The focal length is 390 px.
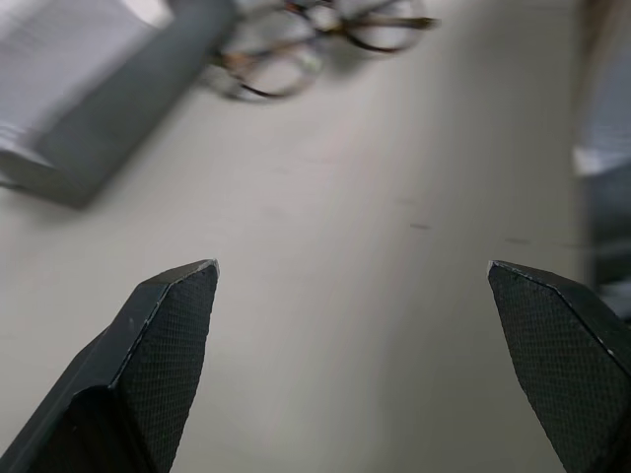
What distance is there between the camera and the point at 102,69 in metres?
0.186

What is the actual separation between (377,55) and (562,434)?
203 mm

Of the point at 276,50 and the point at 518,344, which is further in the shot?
the point at 276,50

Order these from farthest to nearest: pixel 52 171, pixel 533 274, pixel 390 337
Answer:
1. pixel 52 171
2. pixel 390 337
3. pixel 533 274

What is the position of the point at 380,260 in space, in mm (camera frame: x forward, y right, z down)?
(149, 24, 8)

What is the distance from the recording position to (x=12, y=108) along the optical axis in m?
0.218

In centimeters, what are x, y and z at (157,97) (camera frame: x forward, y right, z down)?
(21.3, -8.8, -7.9)

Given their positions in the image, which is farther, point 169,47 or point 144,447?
point 169,47

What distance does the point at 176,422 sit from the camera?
7.2 cm

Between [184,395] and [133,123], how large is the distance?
0.567 ft

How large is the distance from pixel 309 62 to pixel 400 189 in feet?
0.354

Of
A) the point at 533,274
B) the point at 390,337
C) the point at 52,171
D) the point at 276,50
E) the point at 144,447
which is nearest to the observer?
the point at 144,447

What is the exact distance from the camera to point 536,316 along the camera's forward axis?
0.080 metres

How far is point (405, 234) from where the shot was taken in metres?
0.154

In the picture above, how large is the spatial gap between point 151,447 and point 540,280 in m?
0.080

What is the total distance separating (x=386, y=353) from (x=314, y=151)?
0.101 metres

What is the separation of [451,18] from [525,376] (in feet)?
0.709

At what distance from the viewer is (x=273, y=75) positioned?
22.3 centimetres

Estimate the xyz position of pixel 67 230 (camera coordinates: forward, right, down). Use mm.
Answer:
(184, -119, -5)

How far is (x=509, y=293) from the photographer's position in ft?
0.300

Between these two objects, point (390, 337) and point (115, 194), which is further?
point (115, 194)

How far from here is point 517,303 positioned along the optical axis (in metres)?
0.088

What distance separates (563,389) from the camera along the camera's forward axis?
0.071 metres
